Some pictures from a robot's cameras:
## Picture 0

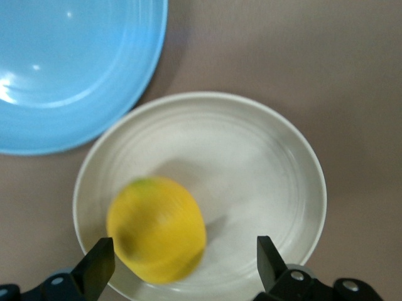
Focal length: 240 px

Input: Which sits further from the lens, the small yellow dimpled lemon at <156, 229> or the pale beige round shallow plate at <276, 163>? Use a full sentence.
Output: Between the pale beige round shallow plate at <276, 163> and the small yellow dimpled lemon at <156, 229>, the one lying at greater depth is the pale beige round shallow plate.
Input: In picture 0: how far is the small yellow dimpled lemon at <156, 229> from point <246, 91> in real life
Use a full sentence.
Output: The distance from point <246, 91> to the small yellow dimpled lemon at <156, 229> is 4.7 inches.
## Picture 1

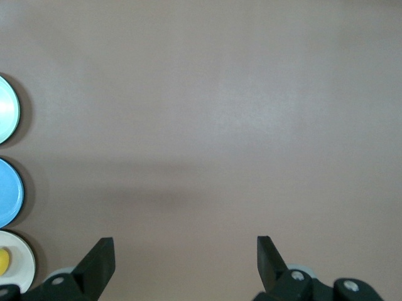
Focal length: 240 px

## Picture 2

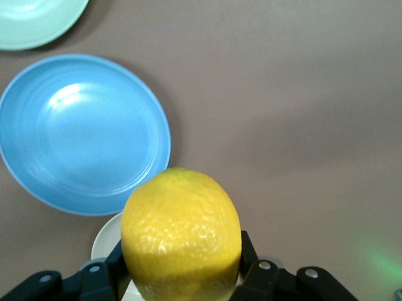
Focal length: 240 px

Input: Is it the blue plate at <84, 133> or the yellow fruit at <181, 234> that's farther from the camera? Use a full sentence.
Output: Of the blue plate at <84, 133> and the yellow fruit at <181, 234>, the one with the larger depth is the blue plate.
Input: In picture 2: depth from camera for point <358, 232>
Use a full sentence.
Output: The distance from the camera to point <358, 232> comes out to 15.4 inches.
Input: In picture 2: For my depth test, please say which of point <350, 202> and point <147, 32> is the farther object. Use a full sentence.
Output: Between point <350, 202> and point <147, 32>, the object deeper in the scene is point <350, 202>.
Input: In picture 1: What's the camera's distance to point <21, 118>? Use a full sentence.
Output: The distance from the camera to point <21, 118> is 24.4 inches.
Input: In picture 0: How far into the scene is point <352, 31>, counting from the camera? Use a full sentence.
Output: Point <352, 31> is at a depth of 6.9 inches.
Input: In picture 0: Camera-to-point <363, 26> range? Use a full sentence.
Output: The camera sees point <363, 26> at a depth of 6.9 inches.
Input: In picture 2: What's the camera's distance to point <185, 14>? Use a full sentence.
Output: The estimated depth of point <185, 14> from the camera is 11.0 inches.
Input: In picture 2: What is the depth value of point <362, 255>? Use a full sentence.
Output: The camera sees point <362, 255> at a depth of 15.9 inches.
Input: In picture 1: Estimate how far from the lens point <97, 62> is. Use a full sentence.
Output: Point <97, 62> is at a depth of 24.0 inches.
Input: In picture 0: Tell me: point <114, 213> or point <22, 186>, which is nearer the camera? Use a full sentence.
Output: Between point <114, 213> and point <22, 186>, the one that comes first in depth is point <114, 213>.
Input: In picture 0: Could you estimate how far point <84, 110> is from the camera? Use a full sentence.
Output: Point <84, 110> sits 7.2 inches from the camera.
